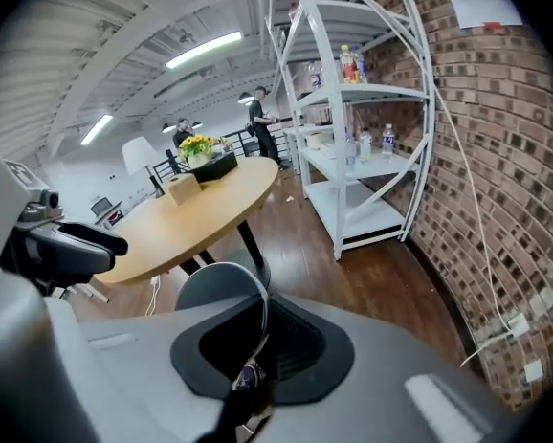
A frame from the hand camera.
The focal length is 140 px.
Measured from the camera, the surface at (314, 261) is 1.00 meters away.
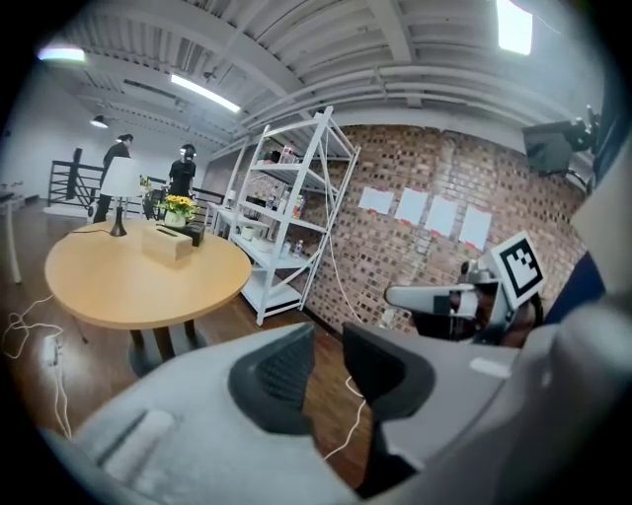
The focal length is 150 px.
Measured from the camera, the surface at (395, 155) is 1.17 meters away.
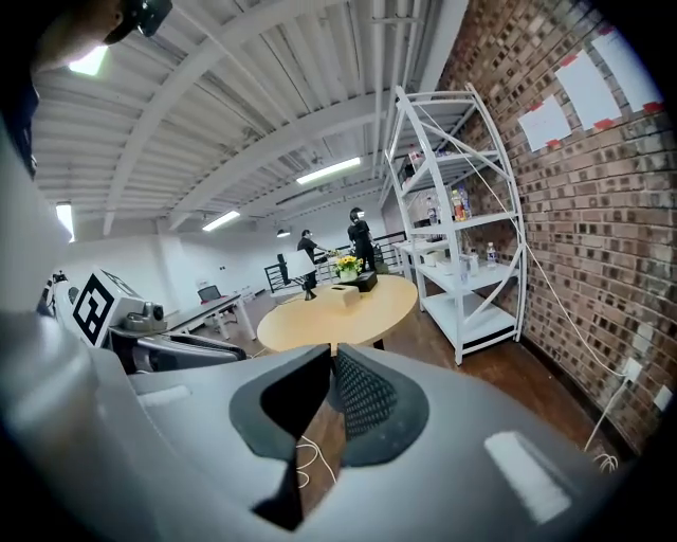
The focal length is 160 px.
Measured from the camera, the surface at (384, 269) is 3.64 meters away.
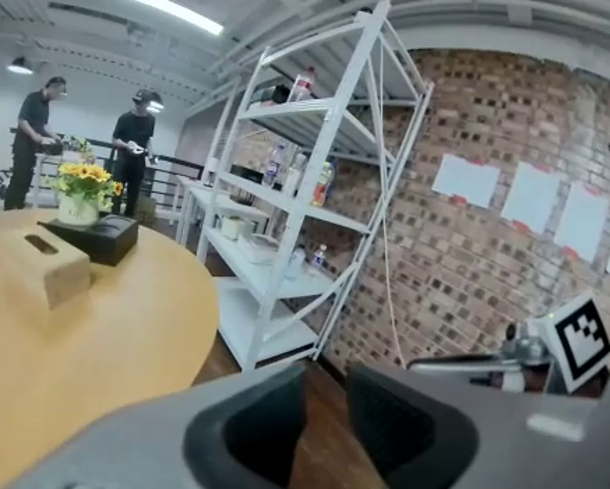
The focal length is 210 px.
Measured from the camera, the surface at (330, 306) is 1.33 meters away.
